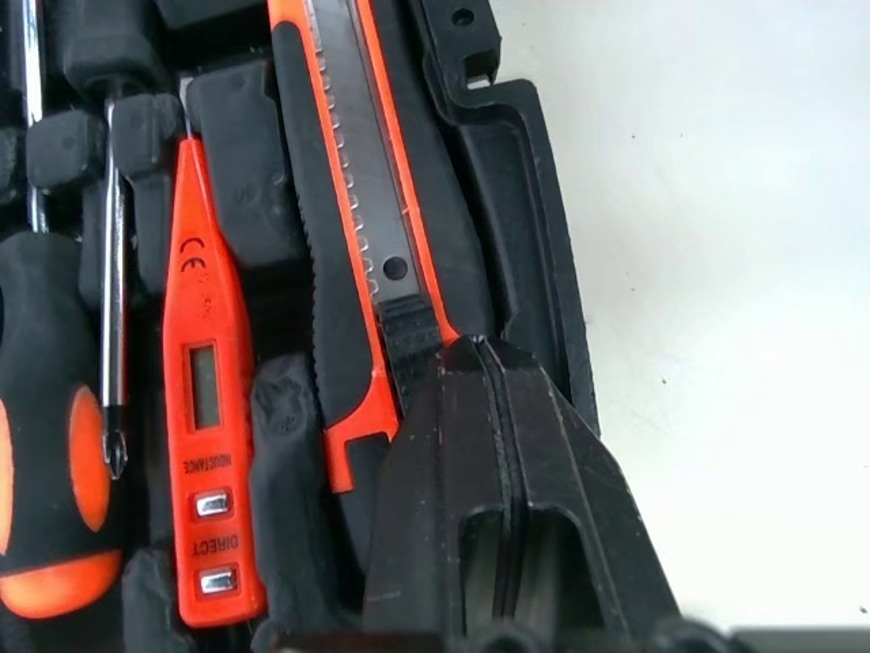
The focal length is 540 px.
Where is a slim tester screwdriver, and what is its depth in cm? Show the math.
Location: (207, 329)
Opposite edges: (197, 137), (221, 624)
Apparent size = √((221 - 197)² + (624 - 137)²) = 488 px
Actual size ≈ 10.5 cm
Depth = focal length · actual size / apparent size = 540 · 10.5 / 488 = 11.6 cm
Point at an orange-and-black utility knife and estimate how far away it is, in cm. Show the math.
Location: (385, 316)
Opposite edges: (315, 284), (482, 262)
Apparent size = √((482 - 315)² + (284 - 262)²) = 168 px
Actual size ≈ 3.5 cm
Depth = focal length · actual size / apparent size = 540 · 3.5 / 168 = 11.2 cm
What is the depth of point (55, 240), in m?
0.125
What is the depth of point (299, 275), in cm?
12.3
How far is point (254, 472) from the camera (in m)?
0.104
